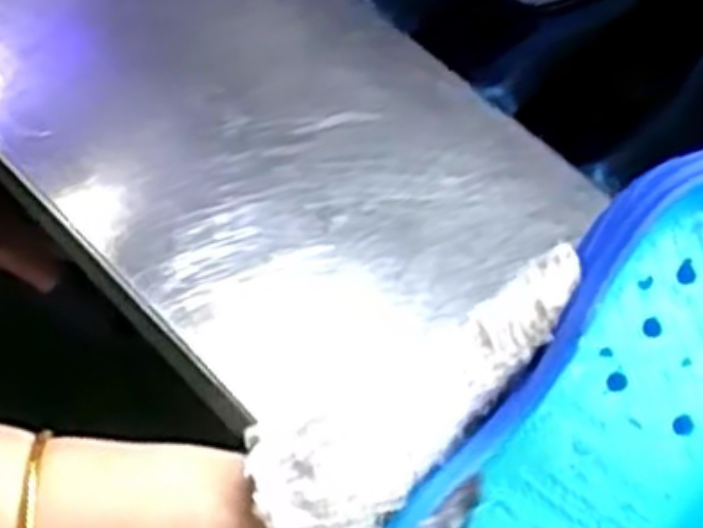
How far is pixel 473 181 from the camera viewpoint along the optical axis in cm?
68.2

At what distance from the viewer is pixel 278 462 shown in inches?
14.13

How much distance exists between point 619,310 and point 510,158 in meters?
0.33

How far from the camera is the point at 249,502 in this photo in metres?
0.36

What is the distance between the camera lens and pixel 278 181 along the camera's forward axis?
2.203 feet

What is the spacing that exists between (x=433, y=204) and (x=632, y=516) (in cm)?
32.8

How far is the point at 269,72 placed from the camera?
71.4 centimetres

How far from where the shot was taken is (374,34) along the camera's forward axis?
742 mm

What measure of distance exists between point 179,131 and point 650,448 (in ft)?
1.31

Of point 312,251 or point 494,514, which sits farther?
point 312,251

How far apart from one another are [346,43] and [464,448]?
418mm

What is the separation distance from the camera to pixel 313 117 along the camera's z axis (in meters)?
0.70

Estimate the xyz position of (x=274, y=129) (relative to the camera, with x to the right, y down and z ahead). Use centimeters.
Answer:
(-4.4, -7.8, 69.2)

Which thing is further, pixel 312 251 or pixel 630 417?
pixel 312 251

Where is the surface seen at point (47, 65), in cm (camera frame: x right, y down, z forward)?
(-19.0, -12.4, 72.9)

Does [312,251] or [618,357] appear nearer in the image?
[618,357]

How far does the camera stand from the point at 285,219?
0.66 m

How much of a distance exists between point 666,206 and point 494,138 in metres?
0.34

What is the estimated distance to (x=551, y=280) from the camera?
36.4 centimetres

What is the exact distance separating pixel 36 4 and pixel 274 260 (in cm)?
24.5

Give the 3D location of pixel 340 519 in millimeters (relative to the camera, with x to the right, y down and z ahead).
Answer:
(-4, 73, 353)
